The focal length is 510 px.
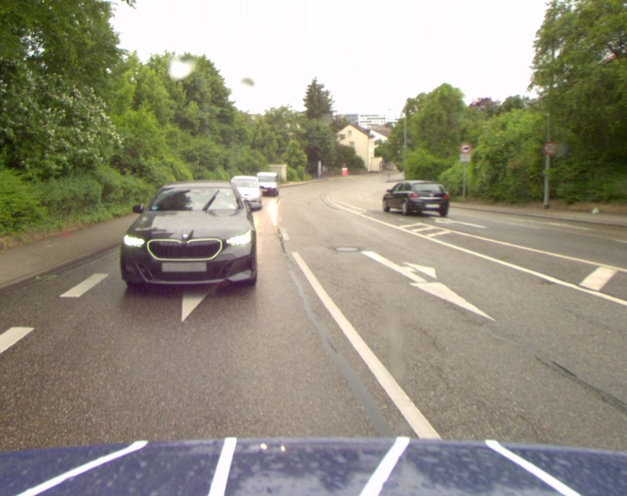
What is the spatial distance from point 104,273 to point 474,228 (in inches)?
481

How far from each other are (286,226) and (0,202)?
30.0 ft

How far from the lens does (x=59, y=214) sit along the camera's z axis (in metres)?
12.3

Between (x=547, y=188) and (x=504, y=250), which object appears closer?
(x=504, y=250)

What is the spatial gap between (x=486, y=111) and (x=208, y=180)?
117 ft

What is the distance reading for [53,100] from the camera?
13.3 metres

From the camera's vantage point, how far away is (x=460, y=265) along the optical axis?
10.0 m

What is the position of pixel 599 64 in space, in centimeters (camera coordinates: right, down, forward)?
(1108, -744, 2166)

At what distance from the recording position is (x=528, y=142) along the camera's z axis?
28166 mm

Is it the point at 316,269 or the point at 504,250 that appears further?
the point at 504,250

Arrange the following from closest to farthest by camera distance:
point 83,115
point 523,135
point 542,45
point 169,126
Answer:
point 83,115 → point 542,45 → point 523,135 → point 169,126

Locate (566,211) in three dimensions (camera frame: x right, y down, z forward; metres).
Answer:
(10.68, -1.79, 24.32)

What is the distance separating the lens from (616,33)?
19.1 metres

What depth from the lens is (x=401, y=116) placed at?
7052cm

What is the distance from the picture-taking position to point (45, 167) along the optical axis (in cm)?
1162

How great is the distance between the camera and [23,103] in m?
11.9

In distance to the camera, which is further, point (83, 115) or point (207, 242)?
point (83, 115)

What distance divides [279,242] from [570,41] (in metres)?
15.4

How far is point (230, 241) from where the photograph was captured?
21.9 feet

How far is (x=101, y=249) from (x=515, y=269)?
26.3 feet

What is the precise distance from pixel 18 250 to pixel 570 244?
41.9 ft

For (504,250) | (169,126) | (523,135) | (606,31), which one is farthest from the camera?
(169,126)

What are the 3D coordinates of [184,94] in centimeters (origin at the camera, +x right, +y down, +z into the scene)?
(-1200, -1393, 4403)
